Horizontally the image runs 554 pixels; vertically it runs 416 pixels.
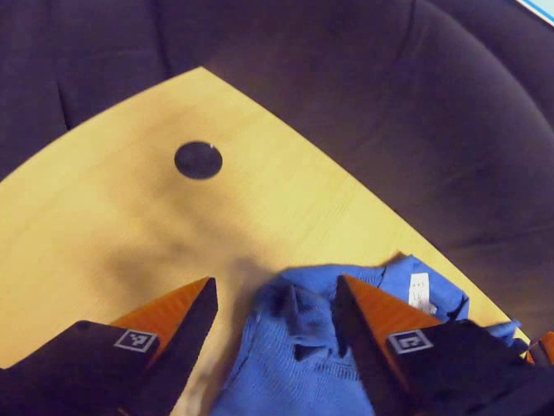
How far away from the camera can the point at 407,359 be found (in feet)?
0.213

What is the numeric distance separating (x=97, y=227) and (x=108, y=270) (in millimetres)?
63

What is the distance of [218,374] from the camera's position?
23.4cm

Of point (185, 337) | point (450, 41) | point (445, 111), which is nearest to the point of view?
point (185, 337)

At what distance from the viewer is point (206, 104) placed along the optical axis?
37.7cm

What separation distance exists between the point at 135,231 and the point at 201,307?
198mm

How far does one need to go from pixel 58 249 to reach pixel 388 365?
358 mm

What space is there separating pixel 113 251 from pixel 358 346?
11.17 inches

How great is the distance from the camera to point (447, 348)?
6.5cm

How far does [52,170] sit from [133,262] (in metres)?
0.198

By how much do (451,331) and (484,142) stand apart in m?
0.227

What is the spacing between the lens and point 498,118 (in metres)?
0.171

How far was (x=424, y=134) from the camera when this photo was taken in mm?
235

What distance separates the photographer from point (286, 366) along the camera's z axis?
0.232m

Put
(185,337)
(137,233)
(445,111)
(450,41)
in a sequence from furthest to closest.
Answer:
1. (137,233)
2. (445,111)
3. (450,41)
4. (185,337)

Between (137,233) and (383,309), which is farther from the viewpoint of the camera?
(137,233)

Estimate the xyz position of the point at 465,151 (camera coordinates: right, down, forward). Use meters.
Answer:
(0.197, -0.064, 0.219)

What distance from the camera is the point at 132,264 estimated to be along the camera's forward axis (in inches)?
10.53

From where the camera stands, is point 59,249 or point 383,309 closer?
point 383,309

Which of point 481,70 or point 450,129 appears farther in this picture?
point 450,129

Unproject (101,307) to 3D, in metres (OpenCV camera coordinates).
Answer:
(-0.204, 0.135, 0.240)

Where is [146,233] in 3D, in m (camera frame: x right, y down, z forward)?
(-0.155, 0.036, 0.287)

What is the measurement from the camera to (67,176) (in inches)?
10.83
